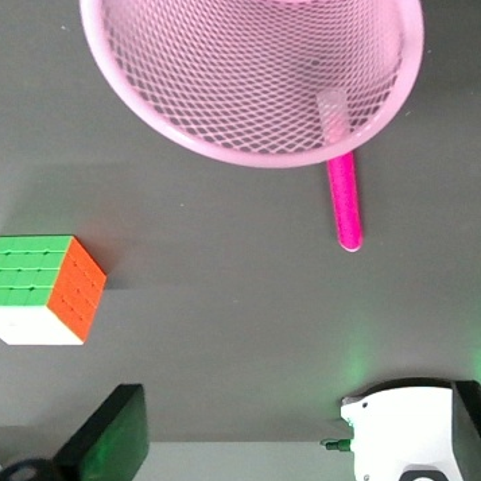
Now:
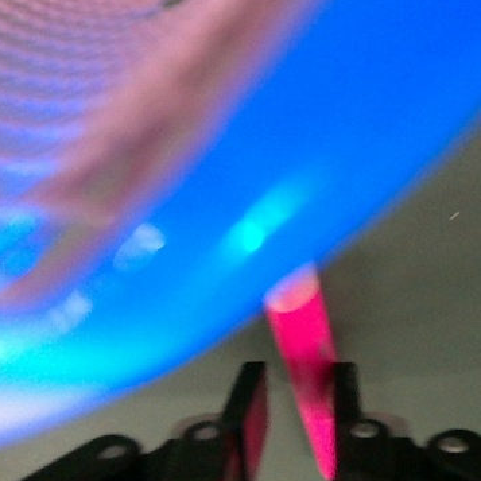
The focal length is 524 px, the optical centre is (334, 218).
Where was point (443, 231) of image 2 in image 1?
[403, 120]
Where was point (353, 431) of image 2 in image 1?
on the gripper
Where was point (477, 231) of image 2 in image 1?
[419, 120]
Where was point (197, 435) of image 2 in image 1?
on the gripper
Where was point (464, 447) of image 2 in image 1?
on the gripper
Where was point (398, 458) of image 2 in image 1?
on the gripper
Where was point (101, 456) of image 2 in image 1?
on the gripper
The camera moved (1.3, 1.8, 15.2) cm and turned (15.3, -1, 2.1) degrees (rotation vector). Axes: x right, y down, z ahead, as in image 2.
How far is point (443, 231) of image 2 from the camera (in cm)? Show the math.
Same point in image 1: (403, 120)
Lens distortion: small
With the camera's turn undone = (403, 120) rotated by (-15.3, 1, -2.1) degrees = (410, 258)
Shift in x = 410 - 443 = -33 px
Pixels from centre = 410 - 334 = 76 px
Depth = (focal length * move right - pixels from centre * move ahead) / shift = (524 * 1.3 - 76 * 15.2) / (-33) = (681.2 - 1155.2) / (-33) = -474 / (-33) = 14.4 cm
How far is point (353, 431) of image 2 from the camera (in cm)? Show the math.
Same point in image 1: it moves with the camera, so can't triangulate
Depth ≈ 11.8 cm
